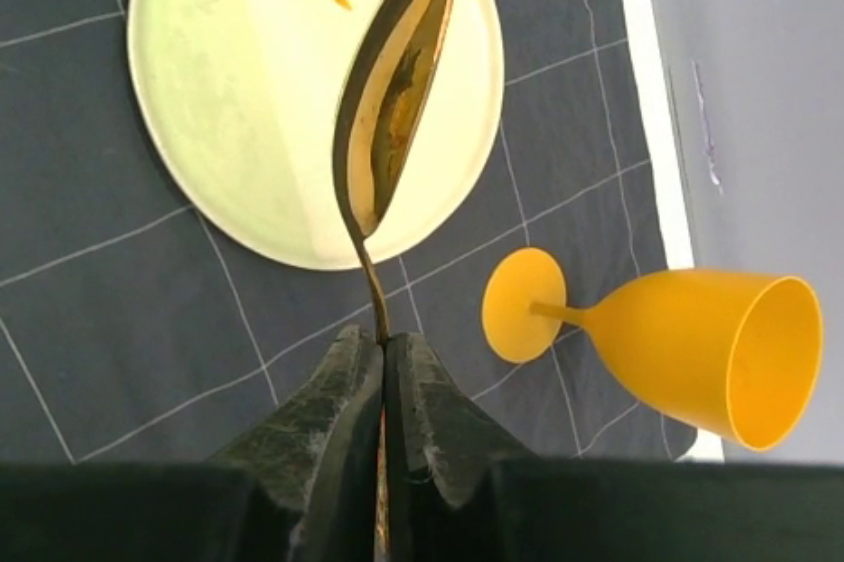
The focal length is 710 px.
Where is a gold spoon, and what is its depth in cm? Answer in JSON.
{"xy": [396, 78], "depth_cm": 11.8}
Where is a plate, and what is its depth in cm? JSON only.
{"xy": [239, 62], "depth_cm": 32.8}
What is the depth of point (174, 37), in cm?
30.9
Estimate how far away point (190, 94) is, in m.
0.316
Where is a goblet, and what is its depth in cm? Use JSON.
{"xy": [689, 340], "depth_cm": 32.4}
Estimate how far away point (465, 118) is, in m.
0.406
